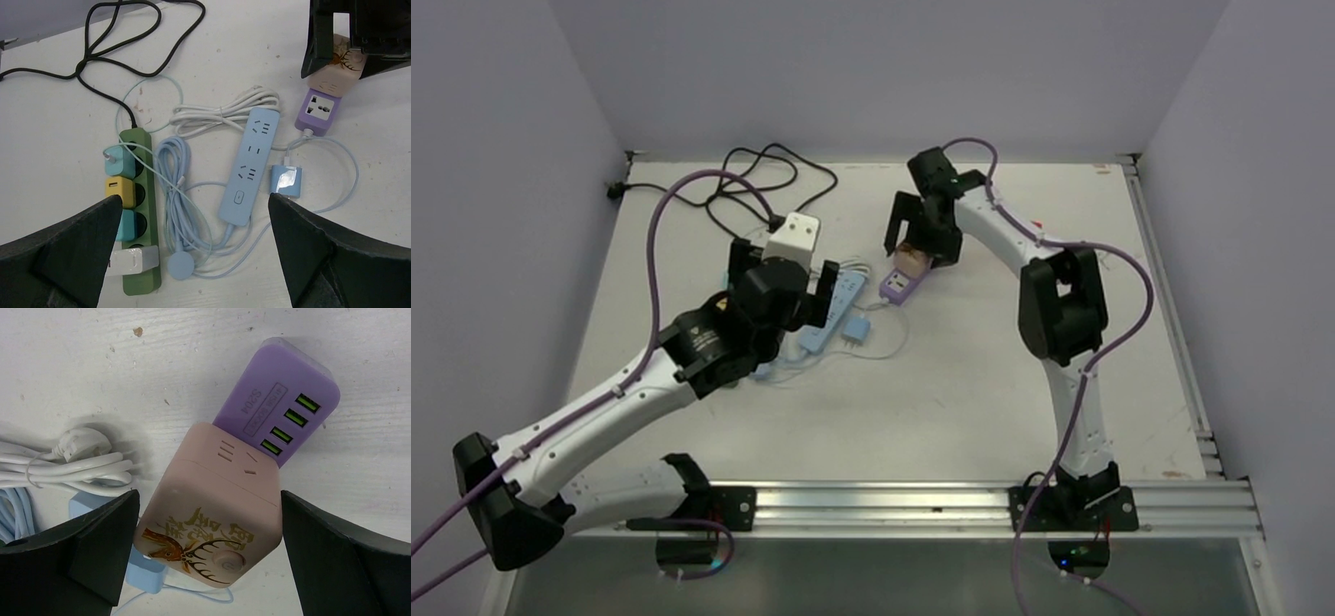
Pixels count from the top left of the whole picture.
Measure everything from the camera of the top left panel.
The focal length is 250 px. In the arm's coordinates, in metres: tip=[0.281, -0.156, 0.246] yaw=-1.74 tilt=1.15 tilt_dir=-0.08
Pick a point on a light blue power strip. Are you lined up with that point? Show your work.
Light blue power strip: pixel (250, 167)
Going straight down, the gripper lands at: (230, 218)
Error right in the picture ≈ 0.030 m
Error up in the picture ≈ 0.071 m
Picture right, in the arm's axes = (cos(yaw), sin(yaw)) = (cos(-1.74), sin(-1.74)) = (-0.168, -0.986)
Picture up, in the arm's axes = (-sin(yaw), cos(yaw)) = (0.986, -0.168)
Move = error right × picture right + error up × picture up = 0.030 × (-0.168, -0.986) + 0.071 × (0.986, -0.168) = (0.065, -0.042) m
New position = tip + move = (0.281, -0.156) + (0.065, -0.042) = (0.346, -0.198) m
Length of the move = √(0.065² + (-0.042)²) = 0.077 m
Lined up (within 0.02 m)? 0.077 ≥ 0.02, so no
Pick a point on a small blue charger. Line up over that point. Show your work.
Small blue charger: pixel (287, 182)
Going straight down, the gripper lands at: (230, 218)
Error right in the picture ≈ 0.081 m
Error up in the picture ≈ 0.049 m
Picture right, in the arm's axes = (cos(yaw), sin(yaw)) = (cos(-1.74), sin(-1.74)) = (-0.168, -0.986)
Picture up, in the arm's axes = (-sin(yaw), cos(yaw)) = (0.986, -0.168)
Move = error right × picture right + error up × picture up = 0.081 × (-0.168, -0.986) + 0.049 × (0.986, -0.168) = (0.035, -0.088) m
New position = tip + move = (0.281, -0.156) + (0.035, -0.088) = (0.316, -0.244) m
Length of the move = √(0.035² + (-0.088)²) = 0.095 m
Lined up before moving (within 0.02 m)? 0.095 ≥ 0.02, so no
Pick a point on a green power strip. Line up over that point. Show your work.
Green power strip: pixel (149, 200)
Going straight down, the gripper lands at: (230, 218)
Error right in the picture ≈ -0.123 m
Error up in the picture ≈ 0.029 m
Picture right, in the arm's axes = (cos(yaw), sin(yaw)) = (cos(-1.74), sin(-1.74)) = (-0.168, -0.986)
Picture up, in the arm's axes = (-sin(yaw), cos(yaw)) = (0.986, -0.168)
Move = error right × picture right + error up × picture up = -0.123 × (-0.168, -0.986) + 0.029 × (0.986, -0.168) = (0.049, 0.116) m
New position = tip + move = (0.281, -0.156) + (0.049, 0.116) = (0.330, -0.040) m
Length of the move = √(0.049² + 0.116²) = 0.126 m
Lined up before moving (within 0.02 m)? 0.126 ≥ 0.02, so no
